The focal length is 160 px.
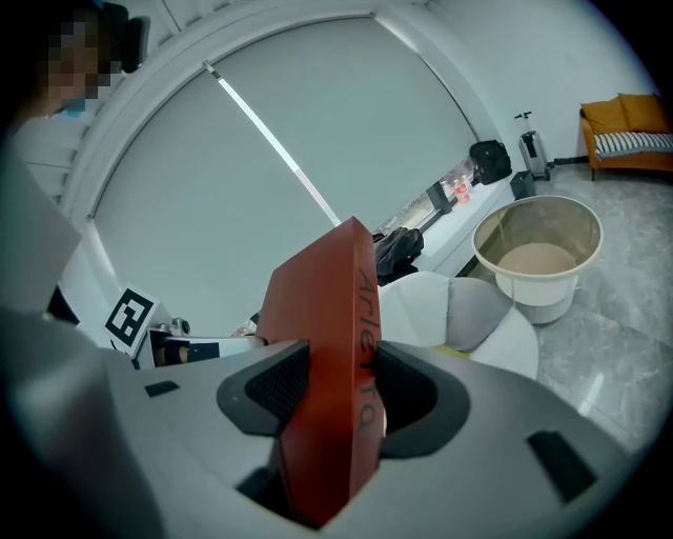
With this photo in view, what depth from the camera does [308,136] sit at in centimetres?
79.0

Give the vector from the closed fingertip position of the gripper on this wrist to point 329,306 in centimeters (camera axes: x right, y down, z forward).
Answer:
(-0.3, -2.0, 1.6)

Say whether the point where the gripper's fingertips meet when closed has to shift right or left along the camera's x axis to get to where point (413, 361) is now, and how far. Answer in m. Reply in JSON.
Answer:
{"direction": "right", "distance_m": 0.046}

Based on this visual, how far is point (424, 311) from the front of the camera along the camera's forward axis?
0.651 meters

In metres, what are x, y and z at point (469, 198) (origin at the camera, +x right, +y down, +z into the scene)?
(1.044, -0.548, 1.046)

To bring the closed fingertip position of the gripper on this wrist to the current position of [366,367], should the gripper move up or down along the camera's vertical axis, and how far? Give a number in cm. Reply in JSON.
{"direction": "down", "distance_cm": 1.9}

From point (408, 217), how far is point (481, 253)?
2.482ft

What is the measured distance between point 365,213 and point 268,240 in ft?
2.000

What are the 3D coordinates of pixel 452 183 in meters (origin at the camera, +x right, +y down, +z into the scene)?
(0.952, -0.704, 1.125)

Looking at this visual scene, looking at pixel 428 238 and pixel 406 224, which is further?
pixel 406 224

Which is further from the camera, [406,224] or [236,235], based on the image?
[406,224]

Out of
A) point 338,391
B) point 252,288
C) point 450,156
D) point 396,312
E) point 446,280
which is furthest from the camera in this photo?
point 450,156

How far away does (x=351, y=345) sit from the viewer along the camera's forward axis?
0.334 feet

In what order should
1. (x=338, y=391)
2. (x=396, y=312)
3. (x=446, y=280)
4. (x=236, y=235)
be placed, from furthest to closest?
(x=236, y=235) → (x=396, y=312) → (x=446, y=280) → (x=338, y=391)

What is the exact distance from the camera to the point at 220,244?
32.23 inches

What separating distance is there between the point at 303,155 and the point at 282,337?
0.996m

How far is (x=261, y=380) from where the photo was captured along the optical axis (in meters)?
0.062

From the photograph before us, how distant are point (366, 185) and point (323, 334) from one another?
99.1cm

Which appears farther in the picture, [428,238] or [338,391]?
[428,238]

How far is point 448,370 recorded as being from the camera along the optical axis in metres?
0.060

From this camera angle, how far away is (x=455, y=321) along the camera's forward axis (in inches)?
21.86

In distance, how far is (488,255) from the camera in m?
0.597

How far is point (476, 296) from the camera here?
19.75 inches

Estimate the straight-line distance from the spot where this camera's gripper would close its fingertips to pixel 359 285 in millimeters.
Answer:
44

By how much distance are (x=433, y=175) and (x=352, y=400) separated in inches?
54.35

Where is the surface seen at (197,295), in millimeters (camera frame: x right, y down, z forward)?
(-975, 203, 839)

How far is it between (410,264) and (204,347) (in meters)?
0.996
